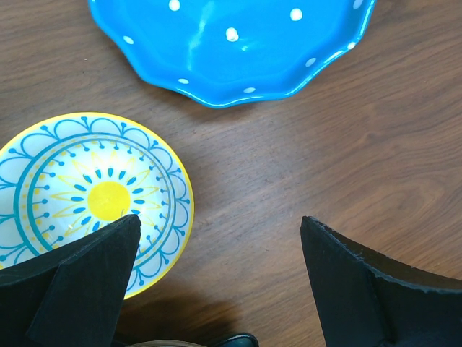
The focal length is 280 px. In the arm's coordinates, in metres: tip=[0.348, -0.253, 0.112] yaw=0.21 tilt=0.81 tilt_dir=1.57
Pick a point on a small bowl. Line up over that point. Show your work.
Small bowl: at (77, 171)
Going straight down, the gripper lands at: (200, 198)
Error right in the picture ~ -0.091 m
Error up in the picture ~ 0.024 m
Picture right, in the arm's axes = (cos(yaw), sin(yaw)) = (cos(0.21), sin(0.21)) = (0.978, 0.208)
Picture up, in the arm's axes = (-sin(yaw), cos(yaw)) = (-0.208, 0.978)
Move = error right * picture right + error up * picture up = -0.091 * (0.978, 0.208) + 0.024 * (-0.208, 0.978) = (-0.094, 0.005) m
Target = tip + move = (0.348, -0.253) + (-0.094, 0.005) = (0.254, -0.248) m
Distance to move = sqrt((-0.094)**2 + 0.005**2) = 0.094 m
Lined up already (within 0.02 m)? 0.094 >= 0.02, so no
